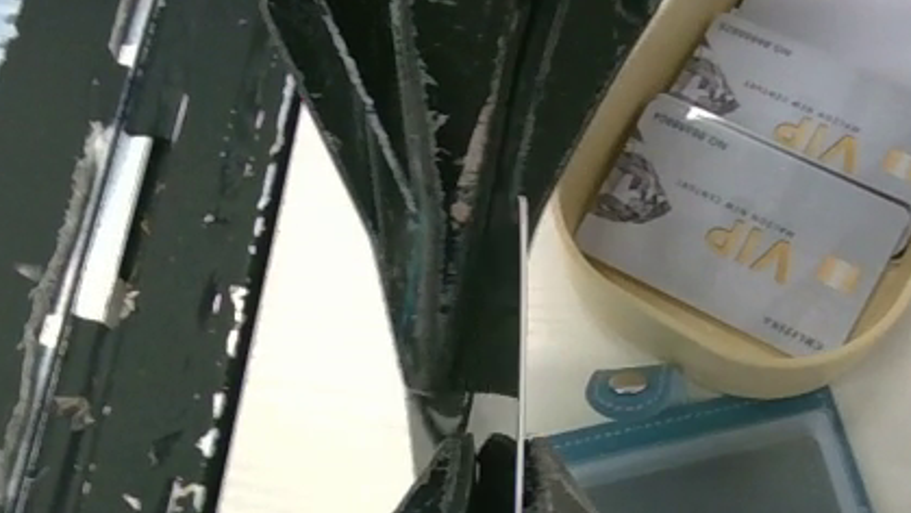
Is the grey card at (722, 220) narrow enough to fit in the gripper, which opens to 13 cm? yes
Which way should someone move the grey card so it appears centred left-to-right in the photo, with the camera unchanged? left
